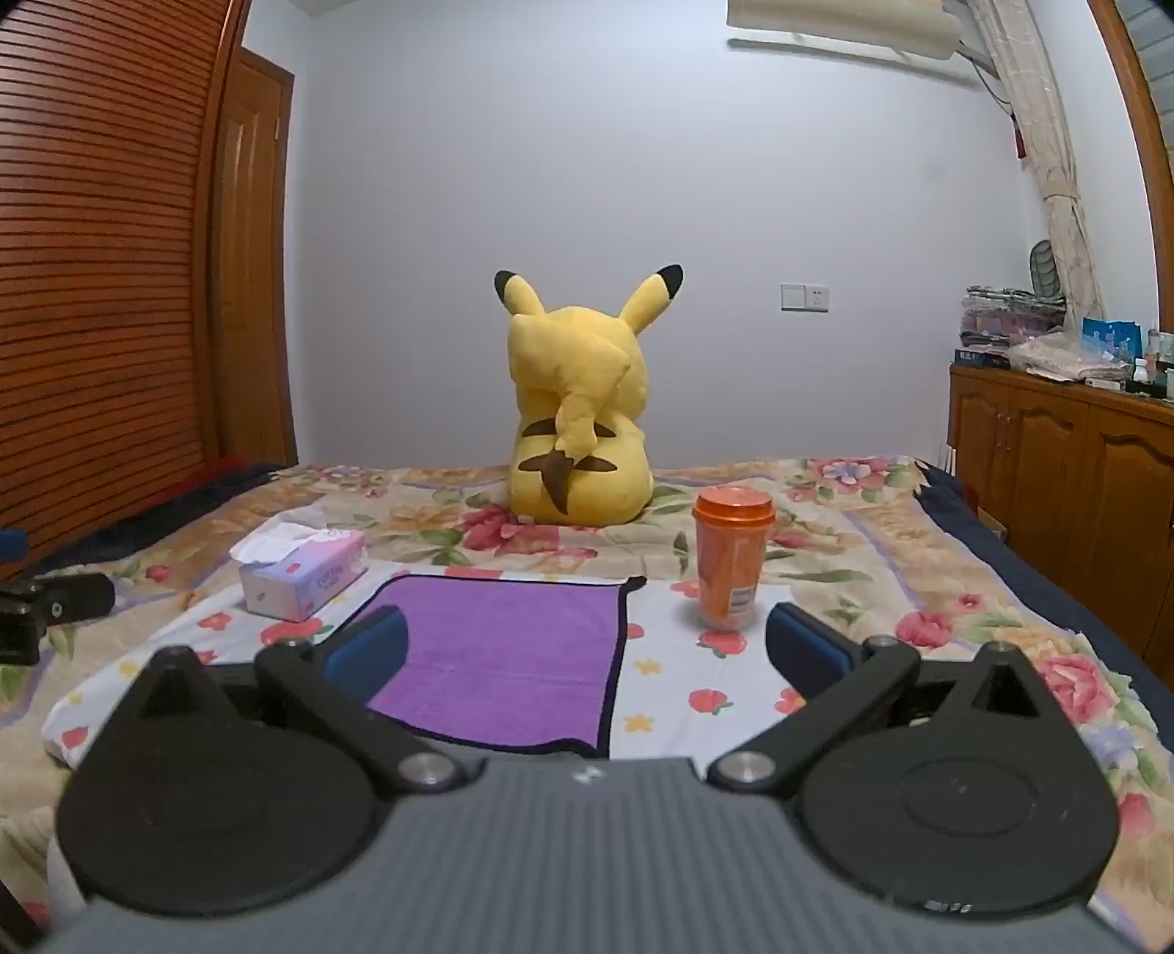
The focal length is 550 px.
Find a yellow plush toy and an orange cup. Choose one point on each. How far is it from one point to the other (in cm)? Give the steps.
Yellow plush toy: pixel (577, 362), depth ≈ 80.3 cm
Orange cup: pixel (735, 518), depth ≈ 49.0 cm
Offset in the image plane ≈ 26.2 cm
Depth offset = 80.3 - 49.0 = 31.3 cm
Distance = √(offset in the image plane² + depth offset²) = √(26.2² + 31.3²) = 40.8 cm
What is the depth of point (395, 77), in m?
1.60
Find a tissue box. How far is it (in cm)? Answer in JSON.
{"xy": [299, 584], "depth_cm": 51.9}
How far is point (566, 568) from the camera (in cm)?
73.0
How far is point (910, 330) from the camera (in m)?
1.65
